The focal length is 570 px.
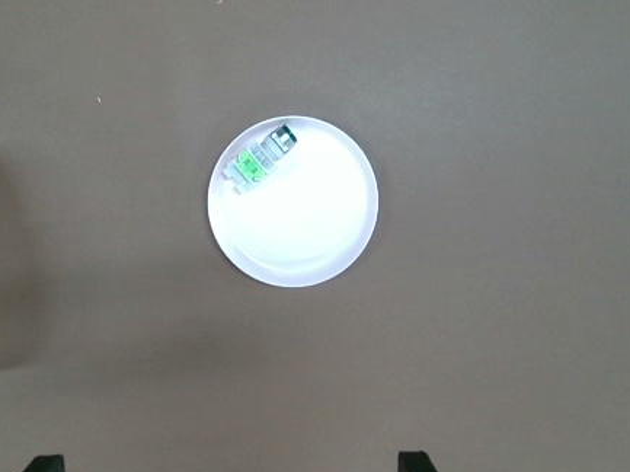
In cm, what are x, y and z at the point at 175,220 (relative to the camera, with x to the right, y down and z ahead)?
(-15.7, -1.7, 62.1)

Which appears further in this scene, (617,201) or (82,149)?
(617,201)

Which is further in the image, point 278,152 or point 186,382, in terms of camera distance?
point 186,382

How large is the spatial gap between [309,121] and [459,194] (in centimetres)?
18.4

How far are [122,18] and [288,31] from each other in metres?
0.179

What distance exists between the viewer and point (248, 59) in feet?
1.997

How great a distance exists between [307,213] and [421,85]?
0.183 metres

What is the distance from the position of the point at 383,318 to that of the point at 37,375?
16.11 inches

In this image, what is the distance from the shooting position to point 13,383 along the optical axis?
2.062 feet

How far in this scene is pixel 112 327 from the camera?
629 millimetres

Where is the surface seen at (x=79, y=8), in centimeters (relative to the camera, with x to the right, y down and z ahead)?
(-25.3, -24.5, 59.2)

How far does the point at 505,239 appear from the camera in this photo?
2.114ft

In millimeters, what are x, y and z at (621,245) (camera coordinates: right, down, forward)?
(341, 11, 653)

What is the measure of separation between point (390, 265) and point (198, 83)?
29.1cm

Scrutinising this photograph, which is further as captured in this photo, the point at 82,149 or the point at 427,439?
the point at 427,439

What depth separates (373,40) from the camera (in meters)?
0.615

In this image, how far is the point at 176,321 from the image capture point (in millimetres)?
633

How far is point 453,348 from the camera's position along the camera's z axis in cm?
65.4

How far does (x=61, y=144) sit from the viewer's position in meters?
0.605

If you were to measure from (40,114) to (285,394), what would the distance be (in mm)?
419

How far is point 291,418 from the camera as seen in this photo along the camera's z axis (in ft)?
2.140
